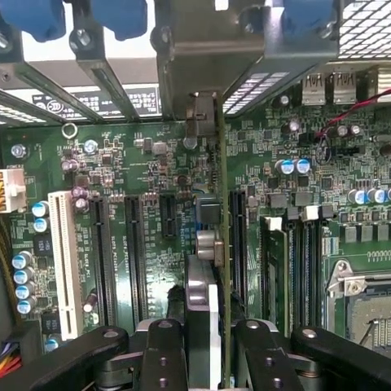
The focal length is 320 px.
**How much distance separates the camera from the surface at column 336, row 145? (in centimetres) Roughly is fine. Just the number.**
20

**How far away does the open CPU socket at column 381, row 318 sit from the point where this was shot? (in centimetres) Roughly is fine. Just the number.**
21

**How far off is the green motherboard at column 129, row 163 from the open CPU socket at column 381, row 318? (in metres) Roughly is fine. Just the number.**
0.19

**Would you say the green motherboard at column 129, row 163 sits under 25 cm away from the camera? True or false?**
True.

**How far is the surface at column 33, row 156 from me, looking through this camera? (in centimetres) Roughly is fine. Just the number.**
18

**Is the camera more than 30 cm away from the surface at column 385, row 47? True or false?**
False.

